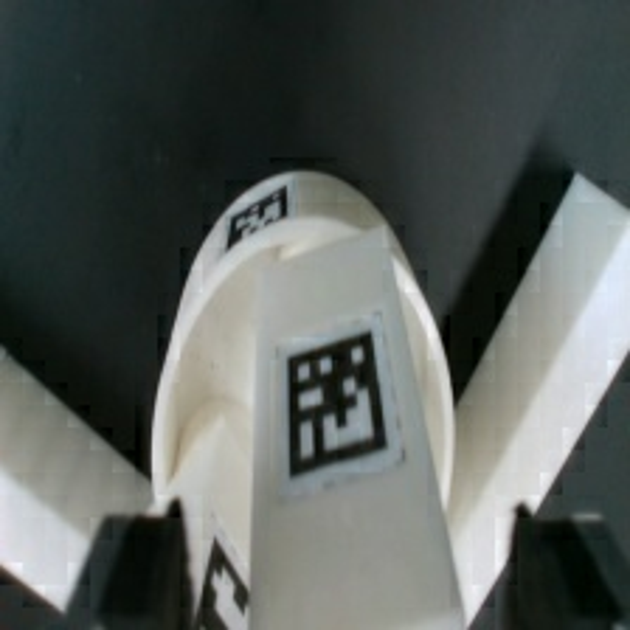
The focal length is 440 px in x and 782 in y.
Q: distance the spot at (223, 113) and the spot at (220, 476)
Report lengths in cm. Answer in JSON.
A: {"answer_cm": 6.8}
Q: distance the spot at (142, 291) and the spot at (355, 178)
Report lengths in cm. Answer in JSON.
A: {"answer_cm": 8.1}
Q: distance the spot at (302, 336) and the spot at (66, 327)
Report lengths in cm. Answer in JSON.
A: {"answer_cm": 10.7}
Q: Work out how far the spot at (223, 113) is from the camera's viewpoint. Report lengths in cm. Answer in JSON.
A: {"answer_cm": 15.1}
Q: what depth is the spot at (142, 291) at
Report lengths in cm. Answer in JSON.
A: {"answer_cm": 16.3}
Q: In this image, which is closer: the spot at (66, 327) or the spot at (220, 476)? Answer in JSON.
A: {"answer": "spot at (220, 476)"}
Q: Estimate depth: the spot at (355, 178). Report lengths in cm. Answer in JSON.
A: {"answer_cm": 15.9}
